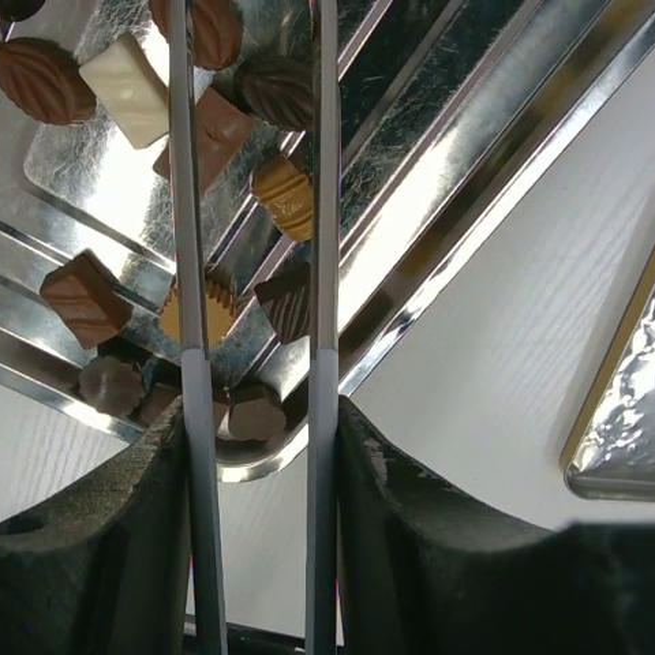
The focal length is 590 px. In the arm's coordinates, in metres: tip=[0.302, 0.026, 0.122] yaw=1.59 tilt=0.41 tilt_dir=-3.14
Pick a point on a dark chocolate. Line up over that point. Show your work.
Dark chocolate: pixel (94, 313)
Spot straight below the gripper: (263, 253)
Gap right in the picture: about -0.069 m
Gap up in the picture: about -0.020 m
Picture right, in the arm's axes = (cos(yaw), sin(yaw)) = (cos(1.59), sin(1.59)) = (-0.019, 1.000)
Picture up, in the arm's axes = (-sin(yaw), cos(yaw)) = (-1.000, -0.019)
Move = gap right * picture right + gap up * picture up = -0.069 * (-0.019, 1.000) + (-0.020) * (-1.000, -0.019) = (0.021, -0.069) m
Target = tip + move = (0.302, 0.026) + (0.021, -0.069) = (0.323, -0.043) m
Distance to move = sqrt(0.021^2 + (-0.069)^2) = 0.072 m
Lined up before moving (within 0.02 m)? 0.072 >= 0.02, so no
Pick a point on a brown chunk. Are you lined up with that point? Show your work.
Brown chunk: pixel (42, 85)
Spot straight below the gripper: (263, 253)
Gap right in the picture: about -0.074 m
Gap up in the picture: about 0.067 m
Picture right, in the arm's axes = (cos(yaw), sin(yaw)) = (cos(1.59), sin(1.59)) = (-0.019, 1.000)
Picture up, in the arm's axes = (-sin(yaw), cos(yaw)) = (-1.000, -0.019)
Move = gap right * picture right + gap up * picture up = -0.074 * (-0.019, 1.000) + 0.067 * (-1.000, -0.019) = (-0.066, -0.075) m
Target = tip + move = (0.302, 0.026) + (-0.066, -0.075) = (0.236, -0.049) m
Distance to move = sqrt((-0.066)^2 + (-0.075)^2) = 0.100 m
Lined up (within 0.02 m)? 0.100 >= 0.02, so no
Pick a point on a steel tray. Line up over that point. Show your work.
Steel tray: pixel (481, 78)
Spot straight below the gripper: (263, 253)
Gap right in the picture: about 0.080 m
Gap up in the picture: about 0.068 m
Picture right, in the arm's axes = (cos(yaw), sin(yaw)) = (cos(1.59), sin(1.59)) = (-0.019, 1.000)
Picture up, in the arm's axes = (-sin(yaw), cos(yaw)) = (-1.000, -0.019)
Move = gap right * picture right + gap up * picture up = 0.080 * (-0.019, 1.000) + 0.068 * (-1.000, -0.019) = (-0.070, 0.079) m
Target = tip + move = (0.302, 0.026) + (-0.070, 0.079) = (0.232, 0.105) m
Distance to move = sqrt((-0.070)^2 + 0.079^2) = 0.106 m
Lined up before moving (within 0.02 m)? 0.106 >= 0.02, so no
